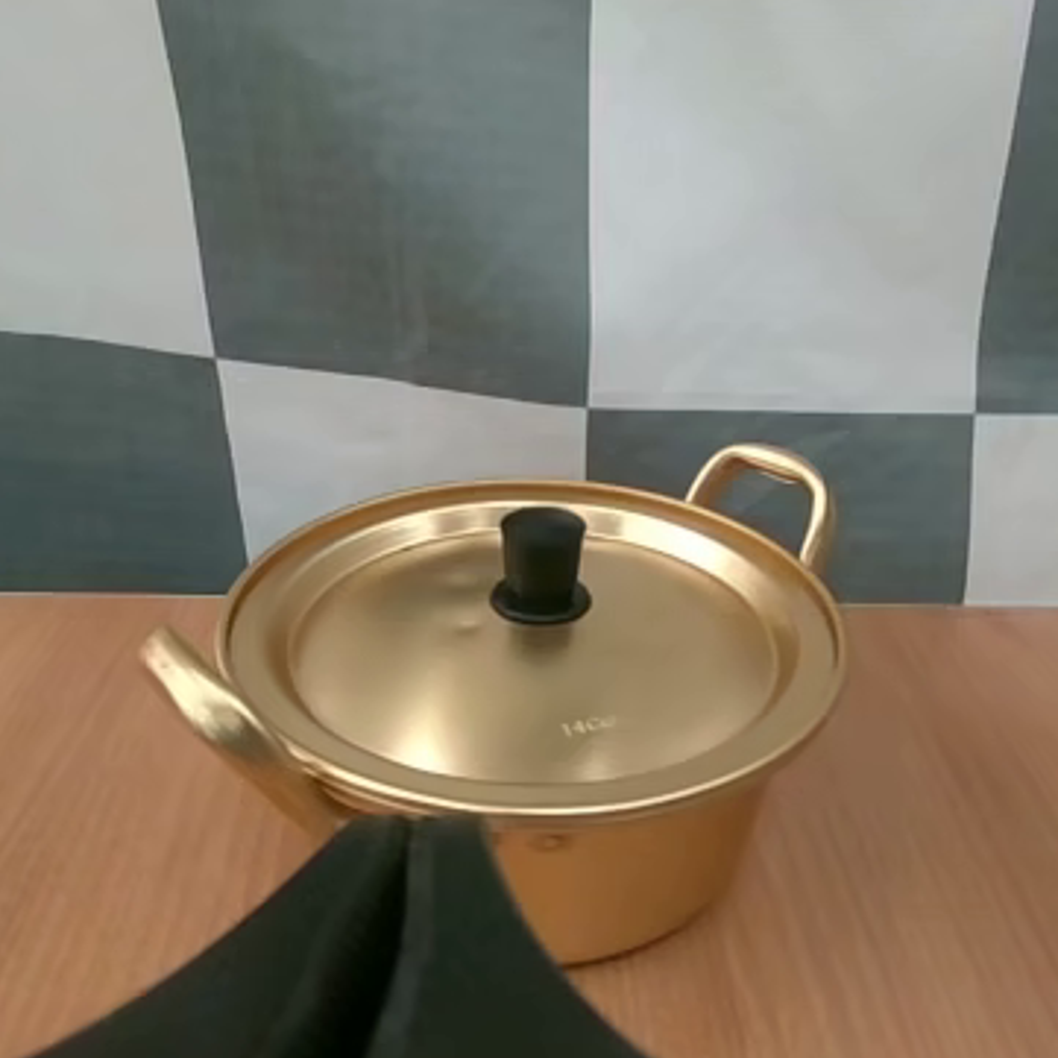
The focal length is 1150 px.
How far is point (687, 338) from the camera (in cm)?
44.1
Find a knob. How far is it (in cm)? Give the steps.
Position in the image: (537, 590)
Edge pixels: (540, 508), (540, 622)
Size in the image = 622 - 508 = 114 px
Actual size ~ 3.1 cm
Distance = focal length * actual size / size in the image = 1150 * 3.1 / 114 = 31.3 cm
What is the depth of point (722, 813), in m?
0.27
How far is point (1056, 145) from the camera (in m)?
0.42
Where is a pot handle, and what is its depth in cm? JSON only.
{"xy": [766, 458], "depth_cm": 37.0}
